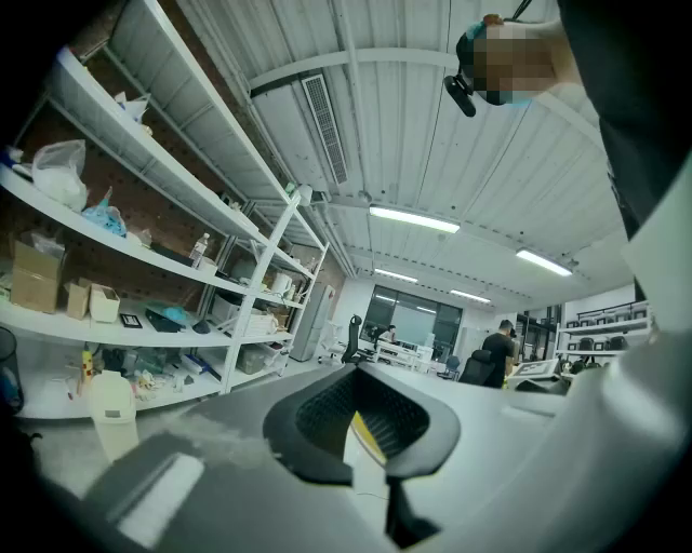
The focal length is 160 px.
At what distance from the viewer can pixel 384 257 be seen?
4.171 m

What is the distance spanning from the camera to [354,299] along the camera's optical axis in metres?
5.824

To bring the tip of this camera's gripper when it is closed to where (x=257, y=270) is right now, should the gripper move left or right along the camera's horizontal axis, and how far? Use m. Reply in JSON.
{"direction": "left", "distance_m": 0.749}

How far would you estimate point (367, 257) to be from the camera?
4305 mm

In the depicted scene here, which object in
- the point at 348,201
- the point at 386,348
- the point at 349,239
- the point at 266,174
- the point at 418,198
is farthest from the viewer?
the point at 349,239

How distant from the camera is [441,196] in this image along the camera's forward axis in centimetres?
186.0

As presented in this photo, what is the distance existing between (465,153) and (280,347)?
291.2cm

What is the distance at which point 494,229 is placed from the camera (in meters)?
1.914

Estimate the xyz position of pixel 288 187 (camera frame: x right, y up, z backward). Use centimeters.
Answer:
(-56.6, 84.3, -129.9)

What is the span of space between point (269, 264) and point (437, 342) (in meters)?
5.809

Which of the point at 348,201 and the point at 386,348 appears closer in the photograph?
the point at 348,201

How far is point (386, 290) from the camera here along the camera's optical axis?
19.452ft

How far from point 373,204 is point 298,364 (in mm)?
2750

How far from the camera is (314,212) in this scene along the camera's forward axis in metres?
2.490

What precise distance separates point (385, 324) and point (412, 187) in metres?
4.653

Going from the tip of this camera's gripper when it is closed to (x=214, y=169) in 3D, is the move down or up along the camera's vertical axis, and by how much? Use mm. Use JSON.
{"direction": "up", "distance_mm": 1025}

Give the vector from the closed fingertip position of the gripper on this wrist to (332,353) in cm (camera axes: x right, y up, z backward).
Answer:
(-37.9, -141.8, -299.0)

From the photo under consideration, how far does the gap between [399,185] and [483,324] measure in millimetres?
6034

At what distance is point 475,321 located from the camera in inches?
201.55

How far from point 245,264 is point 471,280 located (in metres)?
4.796

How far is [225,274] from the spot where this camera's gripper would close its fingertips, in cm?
131.3

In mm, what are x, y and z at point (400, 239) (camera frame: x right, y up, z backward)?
(1030, 862, -3252)

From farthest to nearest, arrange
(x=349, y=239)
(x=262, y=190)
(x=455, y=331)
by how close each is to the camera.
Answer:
1. (x=455, y=331)
2. (x=349, y=239)
3. (x=262, y=190)

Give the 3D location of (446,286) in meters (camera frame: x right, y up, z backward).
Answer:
(3.112, -0.201, -4.908)

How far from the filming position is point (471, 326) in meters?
5.086

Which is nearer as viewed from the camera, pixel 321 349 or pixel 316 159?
pixel 316 159

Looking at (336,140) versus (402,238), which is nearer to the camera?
(336,140)
